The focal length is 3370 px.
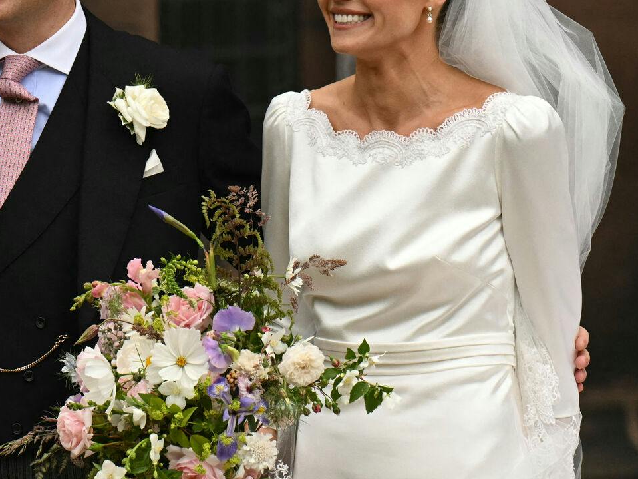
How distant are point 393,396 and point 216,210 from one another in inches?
23.5

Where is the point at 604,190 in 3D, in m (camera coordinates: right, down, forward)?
(0.61, -0.11, 7.26)

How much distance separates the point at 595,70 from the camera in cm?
723

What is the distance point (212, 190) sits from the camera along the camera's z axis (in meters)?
6.26

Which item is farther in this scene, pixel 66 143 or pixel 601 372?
pixel 601 372

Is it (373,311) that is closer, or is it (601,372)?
(373,311)

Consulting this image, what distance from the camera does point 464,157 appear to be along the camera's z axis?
21.0 feet

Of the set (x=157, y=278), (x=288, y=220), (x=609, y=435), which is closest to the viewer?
(x=157, y=278)

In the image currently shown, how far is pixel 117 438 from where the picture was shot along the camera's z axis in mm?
5634

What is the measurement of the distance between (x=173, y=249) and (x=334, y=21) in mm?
530

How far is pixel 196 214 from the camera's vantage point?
21.3 ft

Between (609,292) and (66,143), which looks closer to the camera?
(66,143)

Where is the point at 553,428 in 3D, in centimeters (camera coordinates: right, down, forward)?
(46, 37, 659)

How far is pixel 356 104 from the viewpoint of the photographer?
678 centimetres

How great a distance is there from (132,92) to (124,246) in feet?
0.95

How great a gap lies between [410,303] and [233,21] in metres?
7.16

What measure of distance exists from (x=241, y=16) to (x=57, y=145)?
7.18m

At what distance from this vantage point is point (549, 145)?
6374 millimetres

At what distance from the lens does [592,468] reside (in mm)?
12321

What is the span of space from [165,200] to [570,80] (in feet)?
3.52

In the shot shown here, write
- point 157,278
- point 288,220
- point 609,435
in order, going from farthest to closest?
1. point 609,435
2. point 288,220
3. point 157,278

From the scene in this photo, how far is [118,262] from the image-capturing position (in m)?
6.23

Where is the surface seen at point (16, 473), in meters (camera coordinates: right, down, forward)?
(-0.55, 0.43, 6.17)
